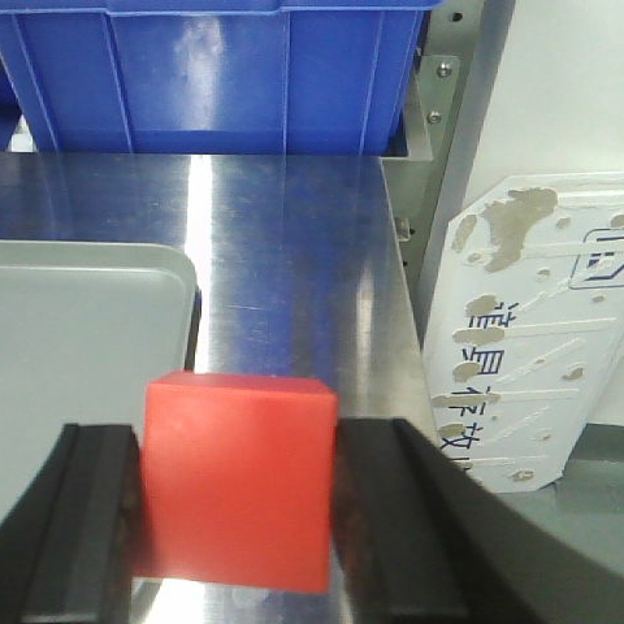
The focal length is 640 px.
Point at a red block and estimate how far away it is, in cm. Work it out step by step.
Location: (234, 476)
Edge pixels: (141, 476), (332, 487)
Size in pixels = √((332 - 141)² + (487 - 476)²) = 191 px
Actual size ≈ 3.1 cm
Depth = focal length · actual size / size in pixels = 640 · 3.1 / 191 = 10.4 cm
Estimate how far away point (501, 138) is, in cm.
77.8
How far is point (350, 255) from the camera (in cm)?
45.7
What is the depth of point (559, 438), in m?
1.116
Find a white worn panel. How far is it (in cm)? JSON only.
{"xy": [546, 337], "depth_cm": 96.0}
